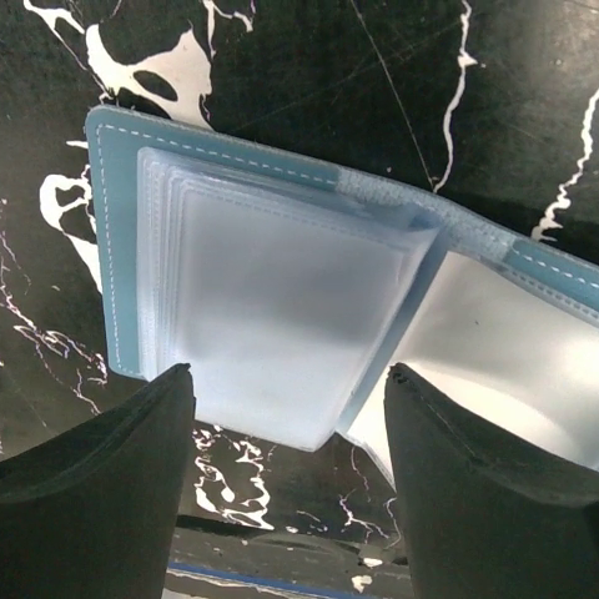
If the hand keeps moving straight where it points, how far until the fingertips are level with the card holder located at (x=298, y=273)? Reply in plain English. 0.4 in or so.
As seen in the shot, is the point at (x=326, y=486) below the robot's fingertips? Yes.
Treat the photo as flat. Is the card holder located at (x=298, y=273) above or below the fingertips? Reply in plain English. The card holder located at (x=298, y=273) appears above the fingertips in the photo.
